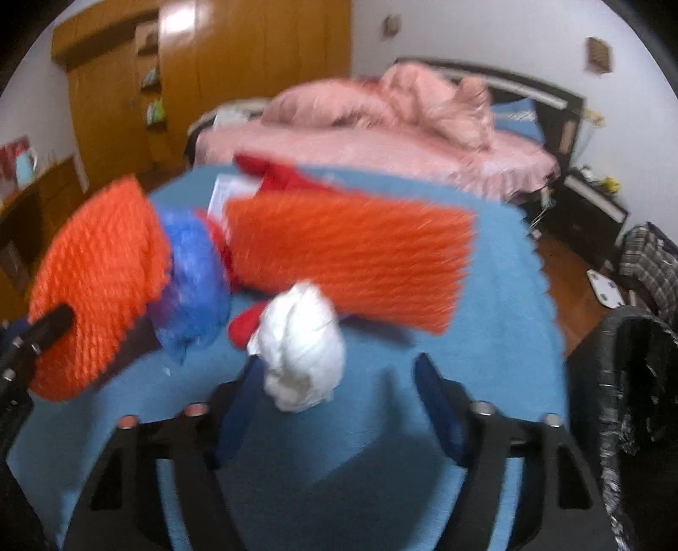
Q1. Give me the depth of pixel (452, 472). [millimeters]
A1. The camera is 99 millimeters from pixel (452, 472).

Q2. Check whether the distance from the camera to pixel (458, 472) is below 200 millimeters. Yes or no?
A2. Yes

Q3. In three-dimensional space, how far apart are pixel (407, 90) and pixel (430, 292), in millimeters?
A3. My estimate is 1230 millimeters.

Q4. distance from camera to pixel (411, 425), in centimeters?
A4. Around 12.0 centimeters.

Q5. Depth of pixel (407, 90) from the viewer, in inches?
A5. 35.3 inches or so.

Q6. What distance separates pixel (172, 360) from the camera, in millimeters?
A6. Somewhere near 142 millimeters.

